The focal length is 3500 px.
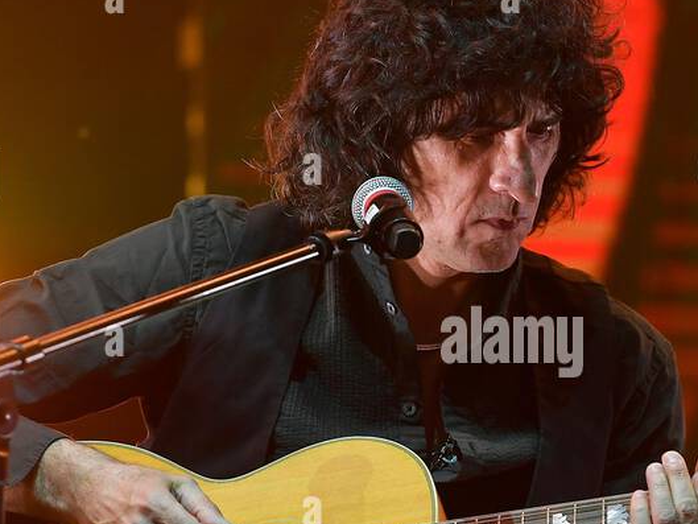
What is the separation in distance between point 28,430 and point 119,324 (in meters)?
0.88

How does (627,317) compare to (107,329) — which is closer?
(107,329)

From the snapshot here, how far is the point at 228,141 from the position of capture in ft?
24.9

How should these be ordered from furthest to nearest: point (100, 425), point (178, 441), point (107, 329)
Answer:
point (100, 425) → point (178, 441) → point (107, 329)

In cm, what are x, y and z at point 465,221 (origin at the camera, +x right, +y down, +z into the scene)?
(20, -7, 617)

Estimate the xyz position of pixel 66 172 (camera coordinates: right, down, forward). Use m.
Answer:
(-0.60, -0.19, 7.50)

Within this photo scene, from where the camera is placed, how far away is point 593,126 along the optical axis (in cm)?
665

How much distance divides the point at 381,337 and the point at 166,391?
0.41m

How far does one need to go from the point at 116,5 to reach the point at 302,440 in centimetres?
180

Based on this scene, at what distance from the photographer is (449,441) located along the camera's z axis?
6.07 meters

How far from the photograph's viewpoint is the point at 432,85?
6.37m

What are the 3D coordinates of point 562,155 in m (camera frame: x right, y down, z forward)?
(0.41, -0.20, 6.69)

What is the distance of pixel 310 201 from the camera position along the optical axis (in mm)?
6505

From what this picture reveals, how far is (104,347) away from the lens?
19.7 feet

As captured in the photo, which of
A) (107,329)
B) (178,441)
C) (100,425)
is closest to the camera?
(107,329)

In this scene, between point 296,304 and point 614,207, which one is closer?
point 296,304

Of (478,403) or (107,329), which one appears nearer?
(107,329)

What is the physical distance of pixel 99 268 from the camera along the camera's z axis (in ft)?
20.1

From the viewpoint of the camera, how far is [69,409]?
614 centimetres

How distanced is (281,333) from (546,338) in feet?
1.67

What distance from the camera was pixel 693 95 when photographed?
26.1 ft

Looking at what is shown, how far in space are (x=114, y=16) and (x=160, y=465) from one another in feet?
6.54

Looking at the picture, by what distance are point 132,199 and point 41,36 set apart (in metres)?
0.40
